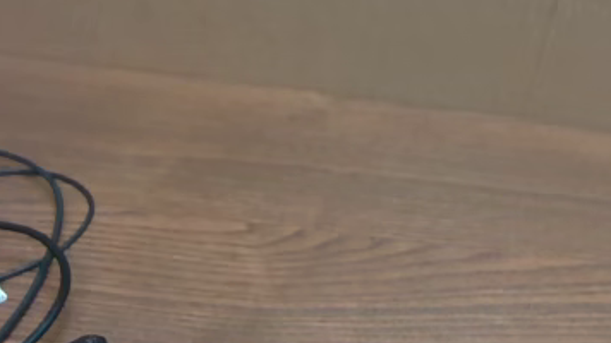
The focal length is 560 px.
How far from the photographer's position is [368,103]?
0.608 m

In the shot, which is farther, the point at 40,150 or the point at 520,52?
the point at 520,52

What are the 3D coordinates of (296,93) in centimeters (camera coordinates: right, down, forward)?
(-0.8, -8.5, 61.9)

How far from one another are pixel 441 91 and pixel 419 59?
0.148 ft

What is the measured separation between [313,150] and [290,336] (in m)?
0.223

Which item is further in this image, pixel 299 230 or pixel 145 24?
pixel 145 24

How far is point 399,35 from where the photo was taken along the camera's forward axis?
1.917 feet

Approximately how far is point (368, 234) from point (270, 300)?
0.096 m

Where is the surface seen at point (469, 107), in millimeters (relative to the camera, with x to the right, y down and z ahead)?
(185, -73, 610)

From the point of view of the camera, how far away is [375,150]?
20.38 inches

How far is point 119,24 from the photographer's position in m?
0.629

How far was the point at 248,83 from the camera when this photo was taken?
0.635 m

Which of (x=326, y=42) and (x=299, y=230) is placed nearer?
(x=299, y=230)

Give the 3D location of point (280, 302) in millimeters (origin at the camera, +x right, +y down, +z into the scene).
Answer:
(-14, 79, 343)

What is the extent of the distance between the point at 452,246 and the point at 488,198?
81 mm

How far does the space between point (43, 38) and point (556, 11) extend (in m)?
0.549

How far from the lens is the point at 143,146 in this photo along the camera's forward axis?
1.648ft

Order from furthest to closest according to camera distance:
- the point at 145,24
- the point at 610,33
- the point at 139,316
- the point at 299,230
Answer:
the point at 145,24, the point at 610,33, the point at 299,230, the point at 139,316

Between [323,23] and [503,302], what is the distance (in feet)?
1.181

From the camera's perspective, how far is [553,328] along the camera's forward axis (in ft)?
1.072

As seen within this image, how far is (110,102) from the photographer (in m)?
0.574

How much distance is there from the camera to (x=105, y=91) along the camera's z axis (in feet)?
1.946

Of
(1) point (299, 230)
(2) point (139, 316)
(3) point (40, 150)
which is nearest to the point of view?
(2) point (139, 316)
